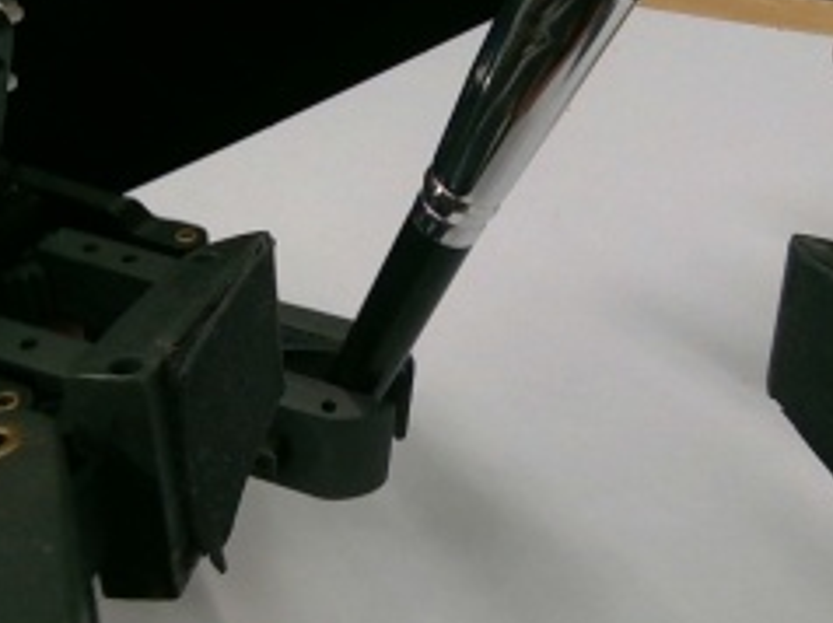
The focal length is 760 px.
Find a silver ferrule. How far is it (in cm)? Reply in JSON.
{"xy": [561, 15], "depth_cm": 9.8}
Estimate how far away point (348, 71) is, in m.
1.233
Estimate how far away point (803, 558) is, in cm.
18.4
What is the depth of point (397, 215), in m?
0.364
